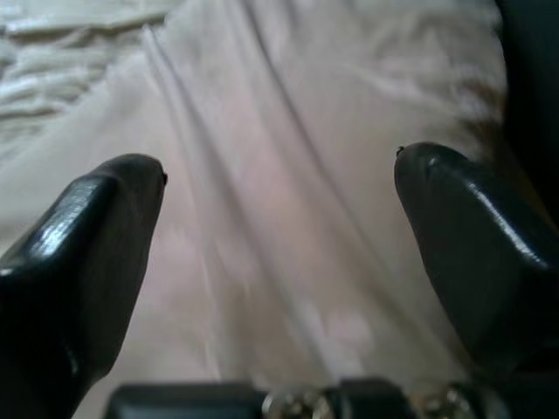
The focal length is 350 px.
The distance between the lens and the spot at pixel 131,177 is 78 mm.
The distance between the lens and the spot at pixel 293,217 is 193 mm.
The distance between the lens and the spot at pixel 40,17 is 527 mm.
